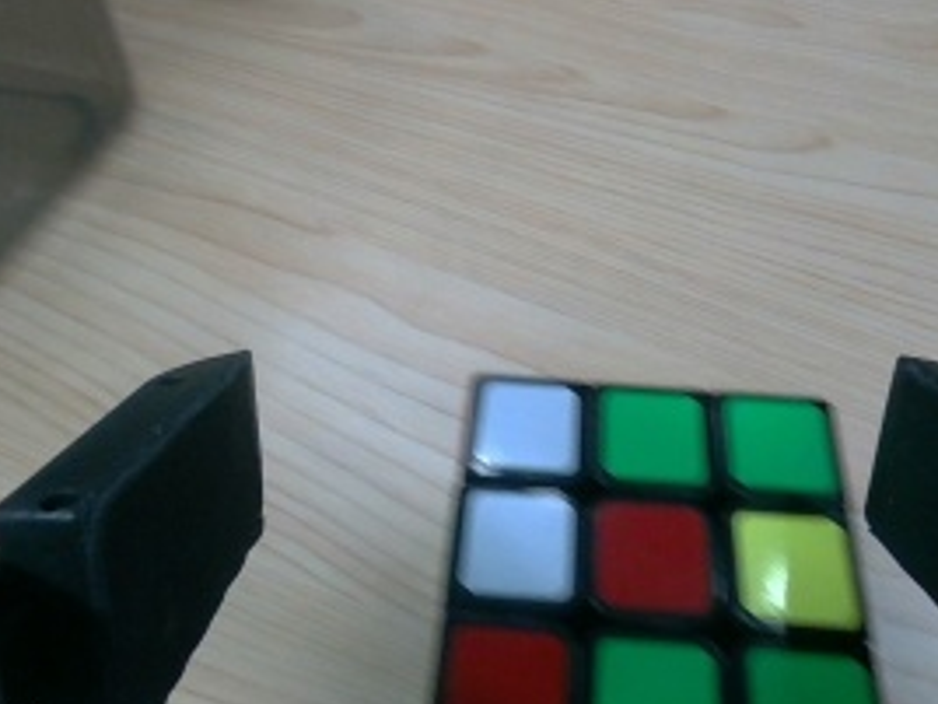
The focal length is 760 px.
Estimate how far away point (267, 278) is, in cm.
20.7
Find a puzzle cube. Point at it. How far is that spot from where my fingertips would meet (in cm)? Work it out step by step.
Where the fingertips would meet: at (548, 404), depth ≈ 11.2 cm
Puzzle cube: at (656, 579), depth ≈ 10.0 cm
Ahead = object depth − fingertip depth = 10.0 − 11.2 = -1.2 cm
Right of the fingertips ≈ 1.3 cm
Down from the fingertips ≈ 2.2 cm
Distance = √(ahead² + right² + down²) = √((-1.2)² + 1.3² + 2.2²) = 2.8 cm
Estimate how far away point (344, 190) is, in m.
0.225
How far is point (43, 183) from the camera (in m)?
0.231
